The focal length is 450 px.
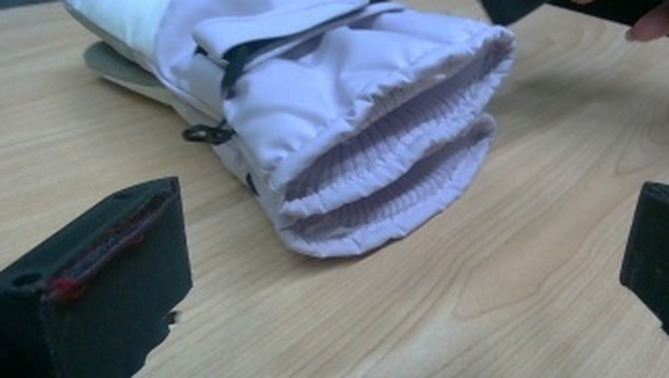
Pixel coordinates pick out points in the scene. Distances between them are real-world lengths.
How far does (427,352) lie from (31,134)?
23.3cm

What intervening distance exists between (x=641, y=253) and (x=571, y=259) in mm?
95

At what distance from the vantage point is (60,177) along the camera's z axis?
217mm

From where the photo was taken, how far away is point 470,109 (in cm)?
17.7

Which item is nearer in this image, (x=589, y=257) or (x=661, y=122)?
(x=589, y=257)

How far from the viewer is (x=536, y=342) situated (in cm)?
14.2

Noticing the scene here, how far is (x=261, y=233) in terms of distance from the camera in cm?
18.5

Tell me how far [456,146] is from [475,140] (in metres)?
0.015

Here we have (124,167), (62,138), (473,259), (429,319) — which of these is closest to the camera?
(429,319)

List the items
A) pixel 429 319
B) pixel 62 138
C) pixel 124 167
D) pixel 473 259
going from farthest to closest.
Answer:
pixel 62 138
pixel 124 167
pixel 473 259
pixel 429 319

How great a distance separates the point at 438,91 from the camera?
167 millimetres

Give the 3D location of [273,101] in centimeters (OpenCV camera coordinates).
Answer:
(-1.9, -2.9, 14.7)

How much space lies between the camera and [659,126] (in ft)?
0.816

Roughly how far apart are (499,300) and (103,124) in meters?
0.225

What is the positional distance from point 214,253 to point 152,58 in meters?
0.096

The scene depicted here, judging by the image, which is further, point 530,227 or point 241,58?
point 530,227

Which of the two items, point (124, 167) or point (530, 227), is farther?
point (124, 167)

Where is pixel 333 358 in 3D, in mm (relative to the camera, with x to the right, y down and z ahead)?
(0, 53, 140)

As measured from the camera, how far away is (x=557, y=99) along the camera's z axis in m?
0.276

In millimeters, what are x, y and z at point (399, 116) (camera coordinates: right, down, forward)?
(24, -27, 163)

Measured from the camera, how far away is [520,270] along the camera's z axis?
0.167 m

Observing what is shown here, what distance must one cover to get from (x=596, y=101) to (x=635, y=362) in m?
0.192

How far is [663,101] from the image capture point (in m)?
0.273
